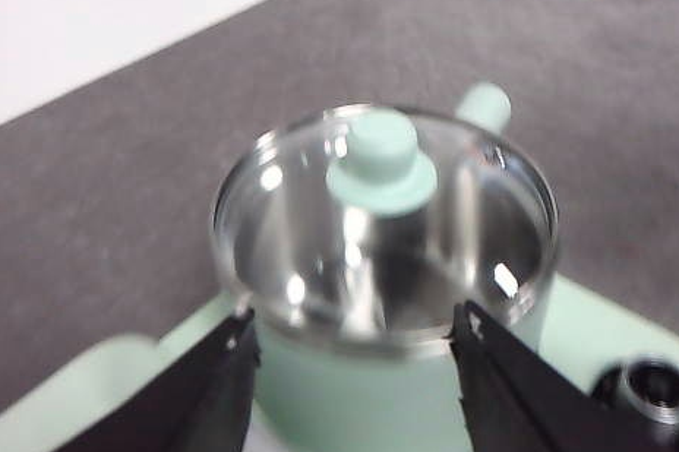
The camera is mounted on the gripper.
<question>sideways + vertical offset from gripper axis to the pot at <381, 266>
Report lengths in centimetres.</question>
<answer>1.1 to the right, then 9.7 down</answer>
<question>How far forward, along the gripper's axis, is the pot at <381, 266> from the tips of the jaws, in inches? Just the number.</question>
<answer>7.7</answer>
